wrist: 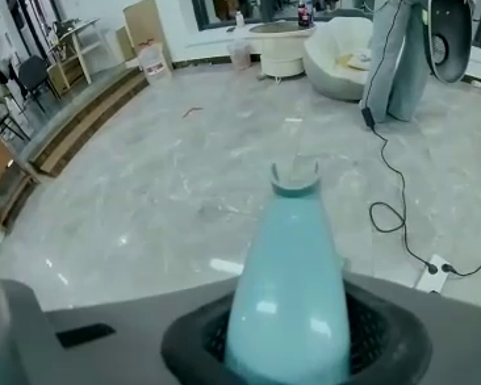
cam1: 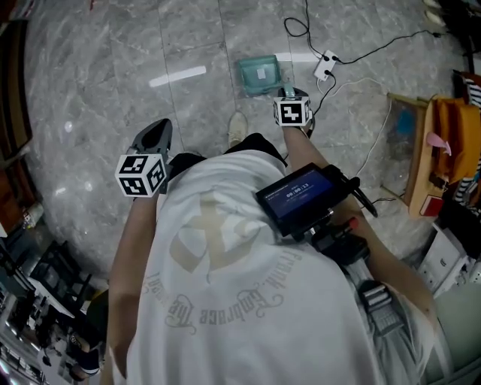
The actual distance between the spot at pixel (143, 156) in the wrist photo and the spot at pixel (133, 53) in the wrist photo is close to 2.16 meters.
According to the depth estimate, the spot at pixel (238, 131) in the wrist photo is 1.29 meters from the camera.
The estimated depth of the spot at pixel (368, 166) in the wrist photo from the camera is 0.86 meters.
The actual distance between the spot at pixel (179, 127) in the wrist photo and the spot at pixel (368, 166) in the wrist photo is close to 1.34 meters.
